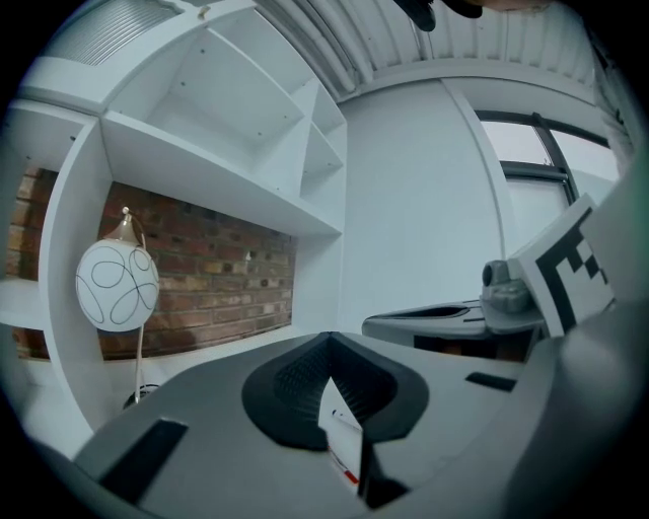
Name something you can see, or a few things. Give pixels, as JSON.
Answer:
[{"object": "red pen", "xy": [350, 473]}]

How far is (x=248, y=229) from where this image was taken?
566 millimetres

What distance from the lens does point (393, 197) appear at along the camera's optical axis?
2.495ft

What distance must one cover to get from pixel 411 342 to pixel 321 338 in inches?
2.37

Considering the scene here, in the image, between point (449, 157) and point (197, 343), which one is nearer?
point (197, 343)

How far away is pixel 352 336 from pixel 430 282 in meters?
0.70

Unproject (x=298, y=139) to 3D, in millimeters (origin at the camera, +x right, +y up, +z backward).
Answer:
(-83, 345, -383)

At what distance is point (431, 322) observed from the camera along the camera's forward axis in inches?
3.35

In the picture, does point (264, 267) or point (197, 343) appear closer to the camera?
point (197, 343)

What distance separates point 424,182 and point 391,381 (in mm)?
908

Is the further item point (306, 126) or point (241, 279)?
point (241, 279)

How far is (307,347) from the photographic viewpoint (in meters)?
0.08

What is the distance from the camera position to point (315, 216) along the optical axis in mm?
440

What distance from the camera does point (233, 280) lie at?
1.682 ft

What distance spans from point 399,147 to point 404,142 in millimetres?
54

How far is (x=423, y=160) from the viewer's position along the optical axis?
0.70 metres

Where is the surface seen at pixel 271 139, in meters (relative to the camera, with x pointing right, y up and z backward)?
(-0.197, 0.416, -0.448)

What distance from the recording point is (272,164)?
0.42 m
